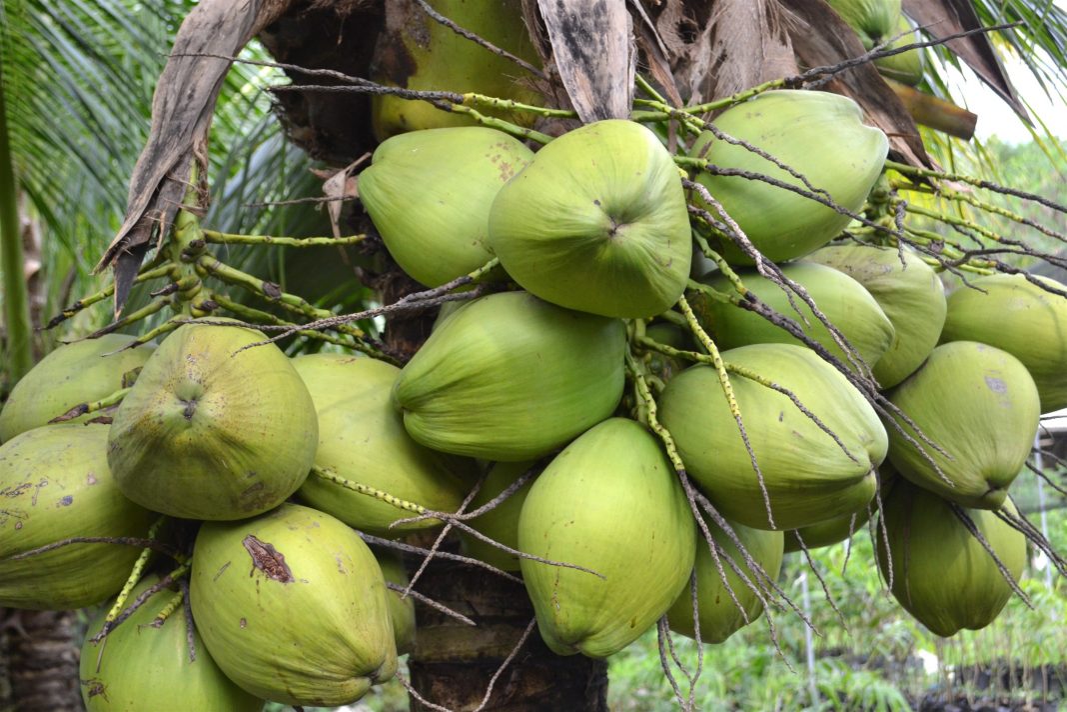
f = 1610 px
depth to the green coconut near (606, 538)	1.48 m
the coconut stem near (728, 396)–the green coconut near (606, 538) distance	0.17 m
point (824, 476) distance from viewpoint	1.50 m
